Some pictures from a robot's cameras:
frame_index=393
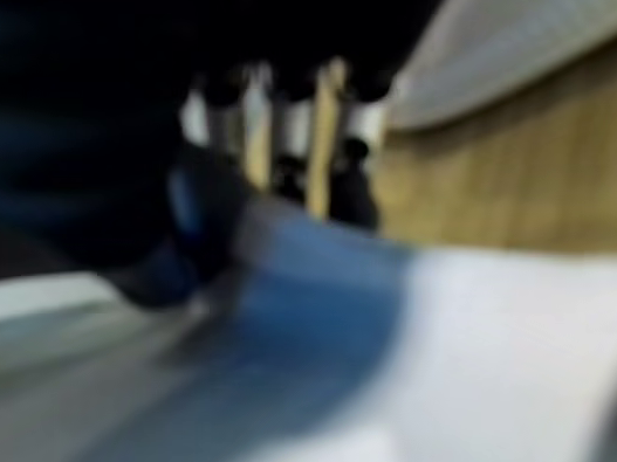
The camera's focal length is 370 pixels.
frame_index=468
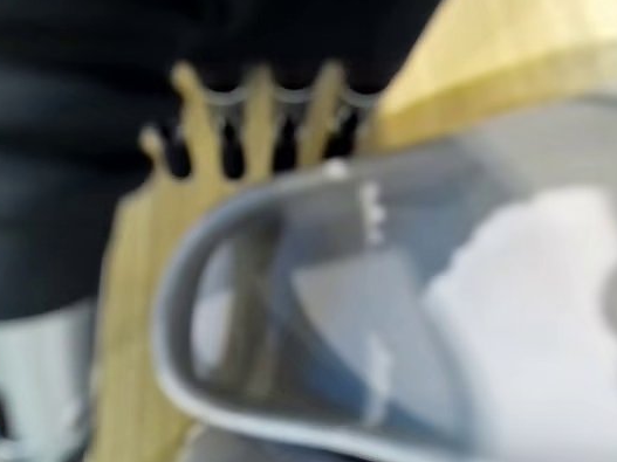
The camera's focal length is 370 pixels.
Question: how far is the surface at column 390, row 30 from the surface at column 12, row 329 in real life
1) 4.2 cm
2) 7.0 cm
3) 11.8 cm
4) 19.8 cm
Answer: 3)

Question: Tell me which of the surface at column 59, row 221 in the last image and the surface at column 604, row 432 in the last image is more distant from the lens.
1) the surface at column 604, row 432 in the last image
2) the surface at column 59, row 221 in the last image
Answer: 1)

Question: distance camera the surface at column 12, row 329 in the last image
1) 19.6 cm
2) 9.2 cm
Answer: 2)

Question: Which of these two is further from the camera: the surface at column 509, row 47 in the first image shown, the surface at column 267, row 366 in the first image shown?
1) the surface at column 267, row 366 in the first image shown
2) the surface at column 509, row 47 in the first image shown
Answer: 2)

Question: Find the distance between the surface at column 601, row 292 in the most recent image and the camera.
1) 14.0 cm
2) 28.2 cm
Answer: 1)

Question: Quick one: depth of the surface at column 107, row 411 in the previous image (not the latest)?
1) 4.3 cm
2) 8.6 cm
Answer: 2)

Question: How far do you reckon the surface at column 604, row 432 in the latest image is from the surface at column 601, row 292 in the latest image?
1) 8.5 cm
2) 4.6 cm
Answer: 2)

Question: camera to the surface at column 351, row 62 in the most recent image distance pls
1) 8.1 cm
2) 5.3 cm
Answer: 1)

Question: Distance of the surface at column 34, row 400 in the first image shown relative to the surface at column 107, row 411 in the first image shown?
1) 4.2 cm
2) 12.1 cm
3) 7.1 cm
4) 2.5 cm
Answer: 4)

